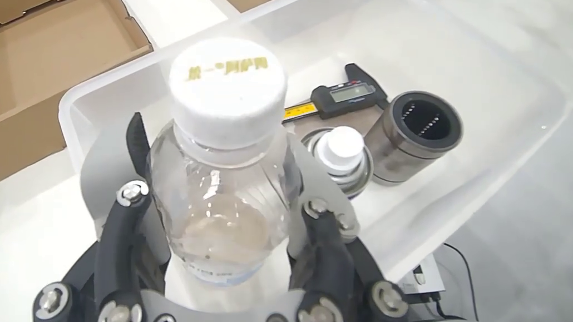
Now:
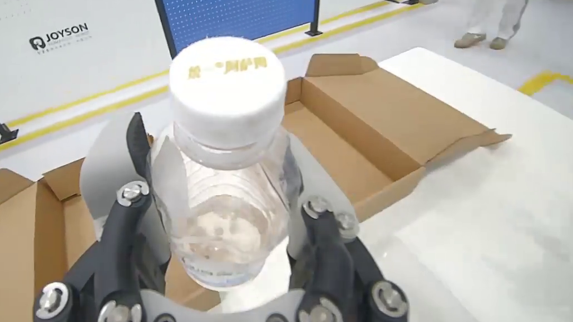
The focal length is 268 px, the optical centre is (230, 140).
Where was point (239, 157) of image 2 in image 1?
moved
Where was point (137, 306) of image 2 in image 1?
on the gripper
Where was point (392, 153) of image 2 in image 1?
out of view
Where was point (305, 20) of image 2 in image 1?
out of view
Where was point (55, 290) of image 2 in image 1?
on the gripper
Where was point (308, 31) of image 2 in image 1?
out of view
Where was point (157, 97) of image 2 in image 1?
hidden
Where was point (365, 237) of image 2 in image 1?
[336, 29]
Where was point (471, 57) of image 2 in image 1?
out of view
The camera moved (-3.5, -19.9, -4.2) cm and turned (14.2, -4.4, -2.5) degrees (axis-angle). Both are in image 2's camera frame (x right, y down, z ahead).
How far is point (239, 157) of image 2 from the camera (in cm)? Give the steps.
In image 1: it moved, so can't triangulate
Depth: about 9.1 cm
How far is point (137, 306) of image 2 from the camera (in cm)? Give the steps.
In image 1: it moves with the camera, so can't triangulate
Depth: about 6.1 cm
